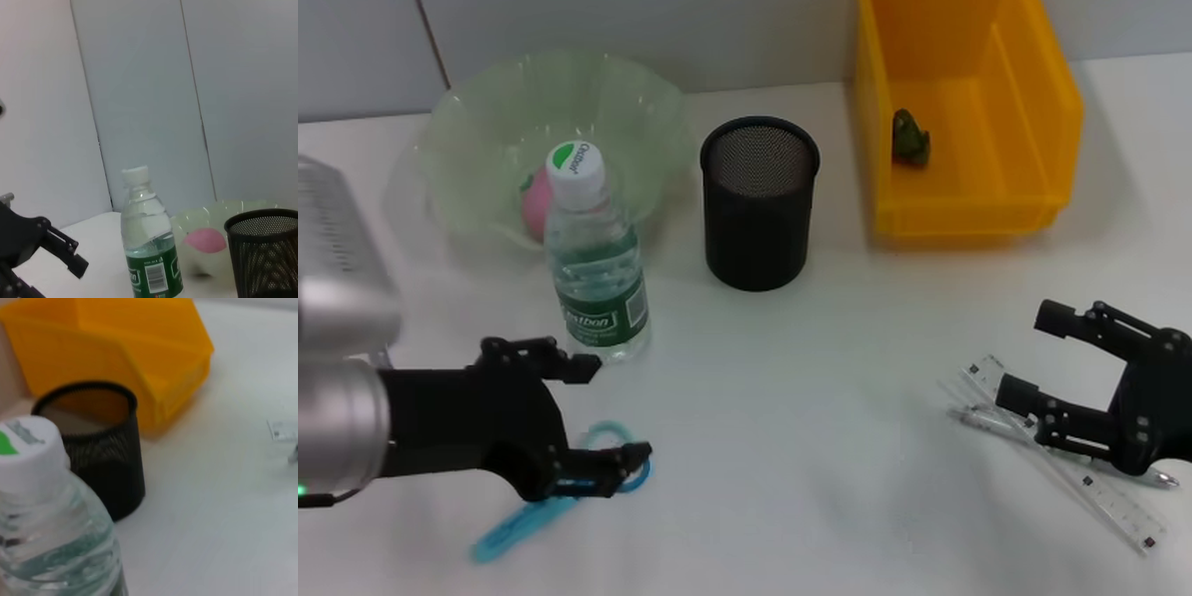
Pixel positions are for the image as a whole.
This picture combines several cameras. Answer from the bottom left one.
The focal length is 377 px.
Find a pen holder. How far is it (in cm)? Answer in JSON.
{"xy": [108, 459], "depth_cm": 29.6}
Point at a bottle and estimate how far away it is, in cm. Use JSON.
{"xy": [46, 534], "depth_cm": 17.6}
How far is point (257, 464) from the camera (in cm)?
39.5
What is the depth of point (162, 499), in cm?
36.0
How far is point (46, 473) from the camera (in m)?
0.171
